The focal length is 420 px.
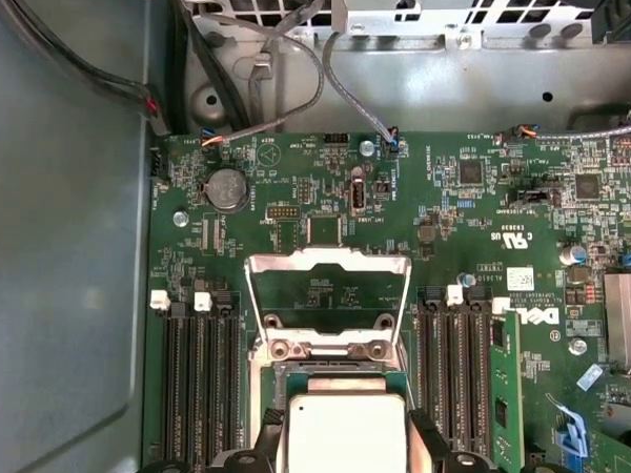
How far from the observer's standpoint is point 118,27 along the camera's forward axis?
190mm

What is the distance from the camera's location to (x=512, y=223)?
8.03 inches

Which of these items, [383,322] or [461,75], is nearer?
[383,322]

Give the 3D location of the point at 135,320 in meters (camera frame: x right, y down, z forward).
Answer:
(-0.087, 0.040, 0.200)

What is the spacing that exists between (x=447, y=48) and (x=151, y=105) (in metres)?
0.159

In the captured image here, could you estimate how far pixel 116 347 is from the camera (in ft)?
0.602

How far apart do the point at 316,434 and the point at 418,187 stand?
126 mm

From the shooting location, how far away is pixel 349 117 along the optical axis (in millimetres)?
228

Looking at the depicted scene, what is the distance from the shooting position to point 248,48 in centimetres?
23.8

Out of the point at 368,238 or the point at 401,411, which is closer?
the point at 401,411

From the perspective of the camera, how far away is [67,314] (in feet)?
0.493

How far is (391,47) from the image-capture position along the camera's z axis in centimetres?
23.2

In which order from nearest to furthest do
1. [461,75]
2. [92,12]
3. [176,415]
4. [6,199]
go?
[6,199], [92,12], [176,415], [461,75]

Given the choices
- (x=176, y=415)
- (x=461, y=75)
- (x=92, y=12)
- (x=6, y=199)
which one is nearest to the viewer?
(x=6, y=199)

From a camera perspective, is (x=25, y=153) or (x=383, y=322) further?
(x=383, y=322)

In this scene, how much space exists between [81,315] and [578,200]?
0.231 m

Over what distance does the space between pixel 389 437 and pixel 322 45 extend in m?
0.201

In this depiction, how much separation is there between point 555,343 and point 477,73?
14.8 centimetres

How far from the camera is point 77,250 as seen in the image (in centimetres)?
15.7

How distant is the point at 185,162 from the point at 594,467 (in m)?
0.235

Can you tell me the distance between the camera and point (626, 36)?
0.163m

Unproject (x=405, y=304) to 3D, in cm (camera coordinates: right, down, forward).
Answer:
(4.4, 3.3, 20.3)

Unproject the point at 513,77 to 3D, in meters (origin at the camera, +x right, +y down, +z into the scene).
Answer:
(0.109, -0.087, 0.227)
